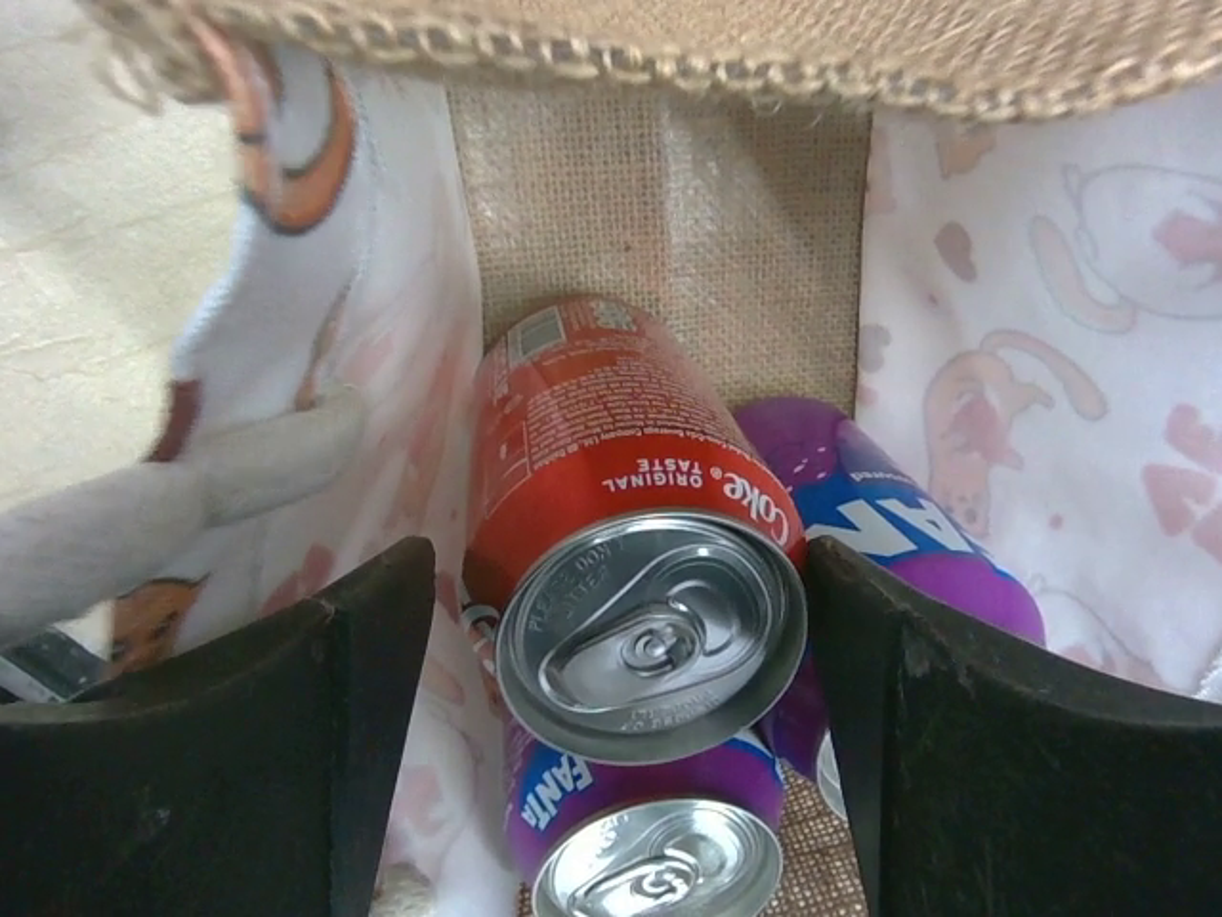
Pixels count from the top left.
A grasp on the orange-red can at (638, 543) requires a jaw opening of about 0.055 meters.
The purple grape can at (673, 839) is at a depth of 0.150 meters.
